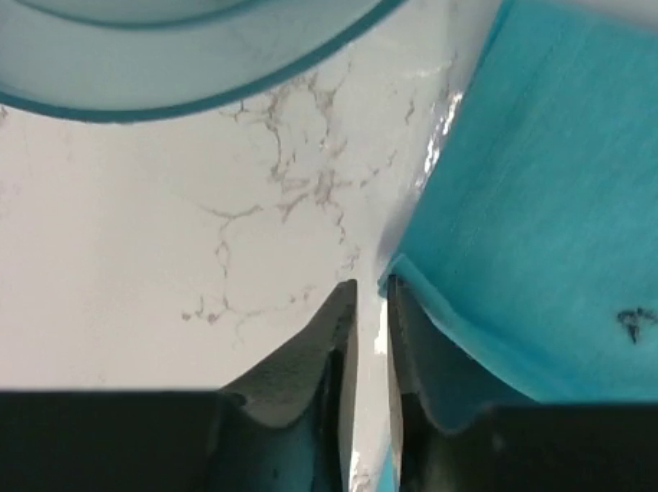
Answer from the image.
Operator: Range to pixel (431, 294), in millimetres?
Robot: 161
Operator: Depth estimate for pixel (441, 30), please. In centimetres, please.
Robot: 14.4
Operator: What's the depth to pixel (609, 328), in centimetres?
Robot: 14.9
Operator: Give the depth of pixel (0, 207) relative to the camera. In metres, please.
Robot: 0.216
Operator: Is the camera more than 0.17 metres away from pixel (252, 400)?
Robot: No.
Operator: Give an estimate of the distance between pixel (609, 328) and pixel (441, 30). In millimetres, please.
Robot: 92
